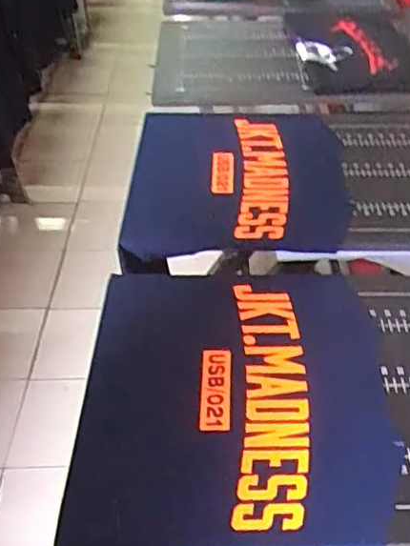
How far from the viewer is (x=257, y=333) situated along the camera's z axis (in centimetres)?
79.9

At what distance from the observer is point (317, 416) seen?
26.86 inches

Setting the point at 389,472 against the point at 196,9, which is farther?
the point at 196,9

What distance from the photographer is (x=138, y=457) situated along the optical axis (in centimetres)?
65.5

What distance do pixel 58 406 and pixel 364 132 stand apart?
1396mm

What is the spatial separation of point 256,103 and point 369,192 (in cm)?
44.5

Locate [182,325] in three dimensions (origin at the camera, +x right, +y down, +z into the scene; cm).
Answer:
(-2.9, 7.1, 81.4)

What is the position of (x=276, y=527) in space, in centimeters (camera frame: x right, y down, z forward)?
(7.1, 25.7, 58.3)

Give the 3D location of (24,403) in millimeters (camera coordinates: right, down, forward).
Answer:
(-611, 447, 2093)

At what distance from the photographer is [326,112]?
4.486 feet

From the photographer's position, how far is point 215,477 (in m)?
0.629

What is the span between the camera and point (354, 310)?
816mm

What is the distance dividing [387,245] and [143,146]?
52.7cm

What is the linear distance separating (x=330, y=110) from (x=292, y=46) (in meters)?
0.256

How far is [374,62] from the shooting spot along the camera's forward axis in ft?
4.877

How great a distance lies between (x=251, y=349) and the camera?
0.773 meters

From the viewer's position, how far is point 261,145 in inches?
46.57

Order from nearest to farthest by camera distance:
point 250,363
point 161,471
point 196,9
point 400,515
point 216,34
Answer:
point 400,515
point 161,471
point 250,363
point 216,34
point 196,9

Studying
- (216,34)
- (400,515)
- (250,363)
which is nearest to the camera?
(400,515)

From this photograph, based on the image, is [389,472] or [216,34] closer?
[389,472]

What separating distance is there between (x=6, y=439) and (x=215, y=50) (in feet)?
4.548

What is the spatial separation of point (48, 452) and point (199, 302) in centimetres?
142.4

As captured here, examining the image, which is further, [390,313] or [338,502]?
[390,313]
